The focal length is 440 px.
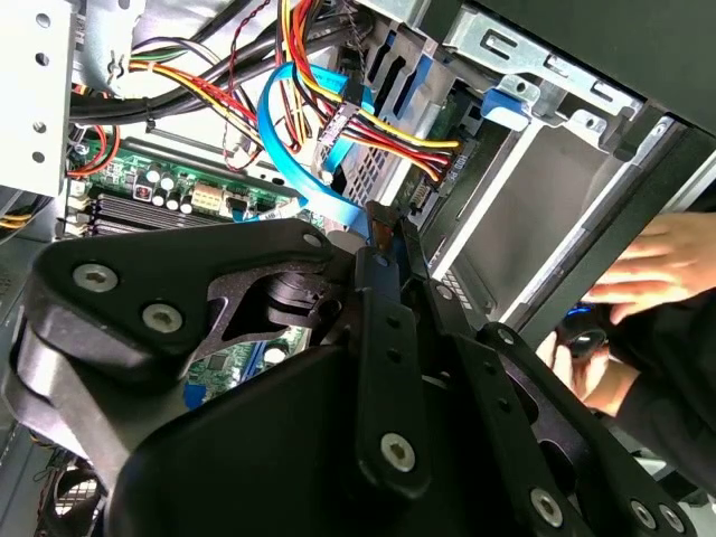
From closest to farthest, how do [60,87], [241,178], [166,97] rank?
[60,87], [166,97], [241,178]

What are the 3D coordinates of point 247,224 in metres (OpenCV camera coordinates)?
(-0.026, -0.010, 0.106)

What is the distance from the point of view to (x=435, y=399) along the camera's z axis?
0.09 metres

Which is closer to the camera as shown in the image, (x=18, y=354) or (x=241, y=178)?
(x=18, y=354)

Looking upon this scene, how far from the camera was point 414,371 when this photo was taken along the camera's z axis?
0.270 feet

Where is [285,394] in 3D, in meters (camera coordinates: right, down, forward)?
(-0.012, 0.022, 0.074)

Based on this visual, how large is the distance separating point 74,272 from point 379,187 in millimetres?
143

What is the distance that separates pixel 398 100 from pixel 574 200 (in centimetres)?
9.8

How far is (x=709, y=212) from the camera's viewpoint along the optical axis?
453 mm

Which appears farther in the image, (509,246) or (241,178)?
(241,178)

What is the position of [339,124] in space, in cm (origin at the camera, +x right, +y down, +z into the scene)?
(-0.6, -4.8, 14.9)

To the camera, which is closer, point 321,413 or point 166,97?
point 321,413

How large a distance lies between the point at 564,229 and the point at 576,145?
0.05 meters

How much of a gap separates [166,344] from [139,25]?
0.842ft

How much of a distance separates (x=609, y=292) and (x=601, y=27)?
350 millimetres

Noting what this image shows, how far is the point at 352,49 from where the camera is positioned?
256 millimetres

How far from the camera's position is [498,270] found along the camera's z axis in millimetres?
260

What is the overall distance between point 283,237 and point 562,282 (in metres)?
0.14

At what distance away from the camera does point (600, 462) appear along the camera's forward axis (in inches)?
3.49

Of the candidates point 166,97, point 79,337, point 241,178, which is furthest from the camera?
point 241,178

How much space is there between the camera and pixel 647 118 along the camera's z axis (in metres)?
0.16

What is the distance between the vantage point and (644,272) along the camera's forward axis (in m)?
0.41

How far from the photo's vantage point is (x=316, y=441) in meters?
0.07
